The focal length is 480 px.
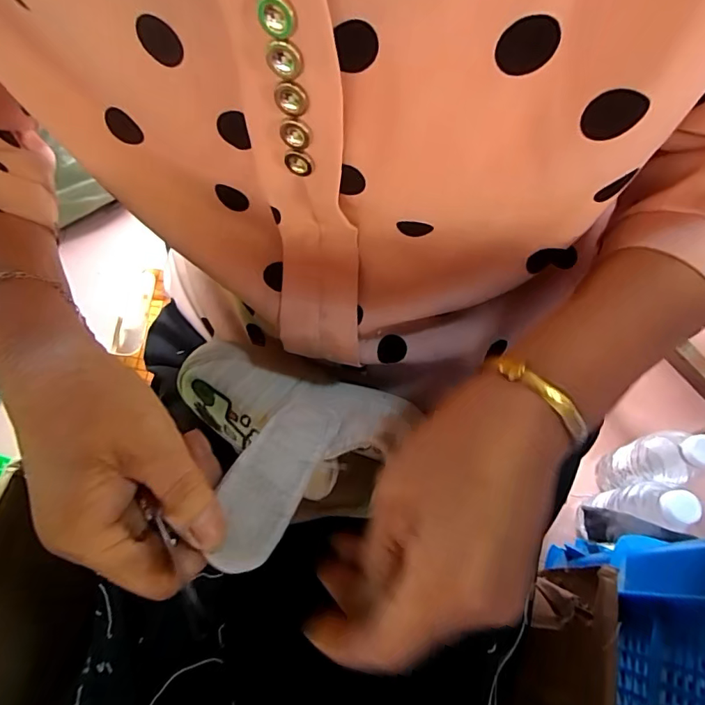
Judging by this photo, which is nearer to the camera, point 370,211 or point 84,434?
point 84,434

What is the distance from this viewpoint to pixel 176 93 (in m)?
0.187

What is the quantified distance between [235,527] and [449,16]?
0.196m

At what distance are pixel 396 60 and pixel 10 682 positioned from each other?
61.6 centimetres

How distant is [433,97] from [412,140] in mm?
17

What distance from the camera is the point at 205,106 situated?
0.189 m

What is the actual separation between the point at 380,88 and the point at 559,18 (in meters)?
0.056

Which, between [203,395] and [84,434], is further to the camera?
[203,395]

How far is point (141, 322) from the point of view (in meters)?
0.458

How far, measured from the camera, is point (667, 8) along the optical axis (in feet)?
0.412

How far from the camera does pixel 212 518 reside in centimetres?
19.1

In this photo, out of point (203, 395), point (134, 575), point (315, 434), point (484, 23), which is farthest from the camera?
point (203, 395)

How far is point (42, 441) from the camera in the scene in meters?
0.180

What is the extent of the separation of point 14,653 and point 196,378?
0.409 m

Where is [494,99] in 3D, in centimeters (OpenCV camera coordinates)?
(4.7, -8.3, 15.6)

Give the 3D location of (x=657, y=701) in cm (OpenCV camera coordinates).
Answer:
(22.7, 26.0, 35.6)

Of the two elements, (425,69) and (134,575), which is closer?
(425,69)

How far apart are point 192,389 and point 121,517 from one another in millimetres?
105

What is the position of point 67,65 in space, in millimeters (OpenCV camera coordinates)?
(-122, -123, 205)

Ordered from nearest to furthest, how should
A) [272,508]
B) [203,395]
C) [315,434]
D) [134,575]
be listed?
[134,575] → [272,508] → [315,434] → [203,395]

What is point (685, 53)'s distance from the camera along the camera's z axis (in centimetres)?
12.9

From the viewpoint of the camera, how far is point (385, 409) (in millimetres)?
271

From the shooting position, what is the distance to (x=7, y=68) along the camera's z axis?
0.674 feet
